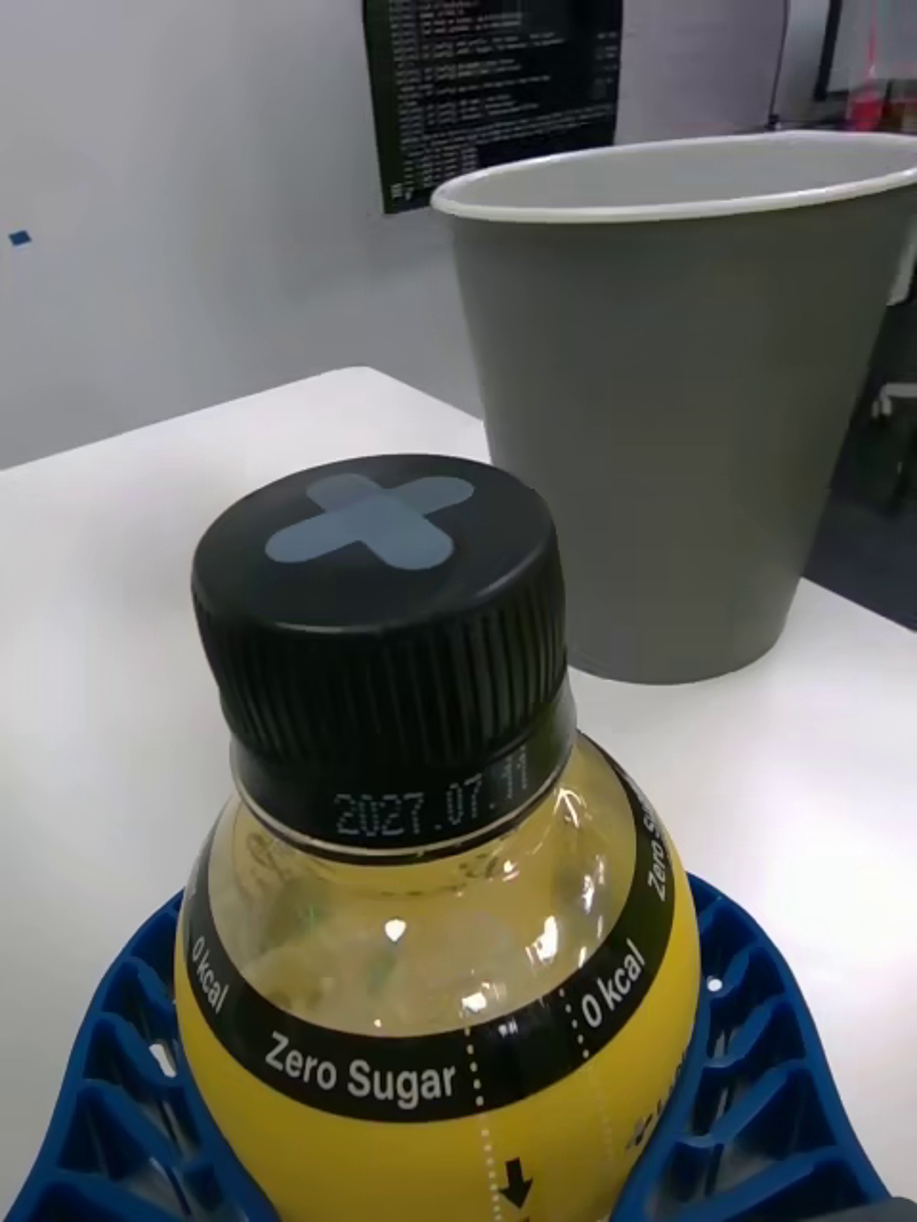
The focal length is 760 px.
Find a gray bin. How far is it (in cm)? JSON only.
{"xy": [673, 442], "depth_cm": 30.1}
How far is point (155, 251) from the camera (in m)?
1.437
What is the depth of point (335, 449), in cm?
68.5
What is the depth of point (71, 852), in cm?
34.2
